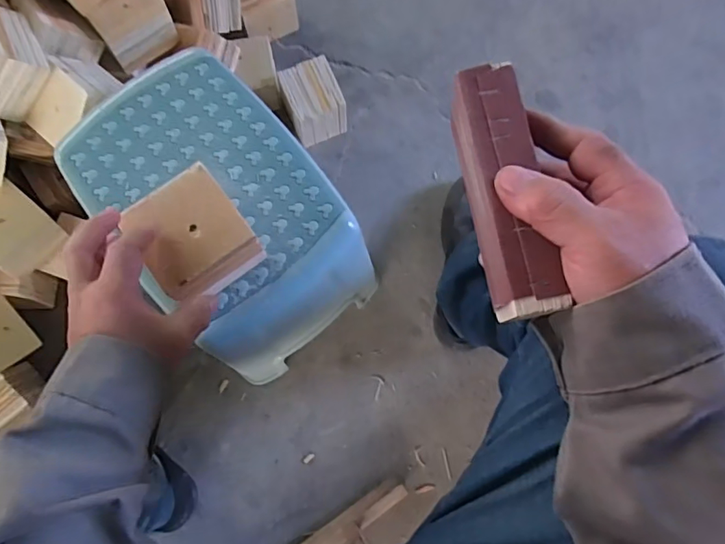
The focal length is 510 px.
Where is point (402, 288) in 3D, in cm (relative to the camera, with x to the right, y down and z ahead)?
(6.4, 2.7, 82.4)

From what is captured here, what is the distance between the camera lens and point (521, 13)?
3.044 feet

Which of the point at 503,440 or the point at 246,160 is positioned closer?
the point at 503,440

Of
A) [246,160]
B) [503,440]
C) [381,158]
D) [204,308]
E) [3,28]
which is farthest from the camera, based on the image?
[381,158]

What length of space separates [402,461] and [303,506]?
16.2 centimetres

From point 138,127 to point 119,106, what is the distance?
1.45 inches

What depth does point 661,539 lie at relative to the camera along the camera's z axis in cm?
25.2

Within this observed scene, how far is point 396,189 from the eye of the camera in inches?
34.14

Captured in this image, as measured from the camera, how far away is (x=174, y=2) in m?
0.846

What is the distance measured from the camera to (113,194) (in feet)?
1.782

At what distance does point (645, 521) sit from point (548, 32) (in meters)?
0.893

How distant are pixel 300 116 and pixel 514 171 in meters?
0.576

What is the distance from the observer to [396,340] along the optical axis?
0.815 meters

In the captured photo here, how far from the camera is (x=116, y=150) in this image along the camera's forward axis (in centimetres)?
55.5

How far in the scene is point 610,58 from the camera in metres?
0.924

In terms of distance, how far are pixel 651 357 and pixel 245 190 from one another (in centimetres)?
41.3

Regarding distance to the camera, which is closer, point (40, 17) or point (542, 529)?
point (542, 529)

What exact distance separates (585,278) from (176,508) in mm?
651

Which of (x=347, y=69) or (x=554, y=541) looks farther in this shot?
(x=347, y=69)

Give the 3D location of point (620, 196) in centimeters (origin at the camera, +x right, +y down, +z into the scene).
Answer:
(14.0, -4.1, 28.2)

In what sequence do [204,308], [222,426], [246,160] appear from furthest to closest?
[222,426] > [246,160] > [204,308]

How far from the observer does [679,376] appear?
0.826ft

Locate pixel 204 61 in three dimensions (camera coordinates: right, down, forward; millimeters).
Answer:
(-180, -239, 578)
